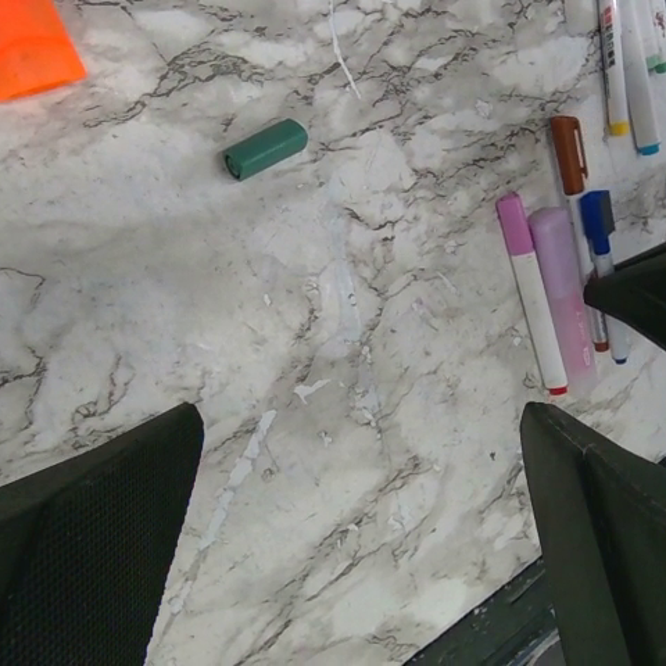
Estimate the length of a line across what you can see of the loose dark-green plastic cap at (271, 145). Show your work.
True size: about 3.3 cm
Edges: (226, 168), (305, 129)
Apparent size = sqrt((305 - 226)^2 + (168 - 129)^2) = 88 px
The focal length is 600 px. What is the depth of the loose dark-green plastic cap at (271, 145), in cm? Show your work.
Depth = focal length * true size / apparent size = 600 * 3.3 / 88 = 22.5 cm
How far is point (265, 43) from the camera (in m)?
0.221
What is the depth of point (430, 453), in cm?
31.1
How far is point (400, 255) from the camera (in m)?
0.276
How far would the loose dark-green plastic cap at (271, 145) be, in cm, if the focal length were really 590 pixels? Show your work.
Depth = focal length * true size / apparent size = 590 * 3.3 / 88 = 22.1 cm
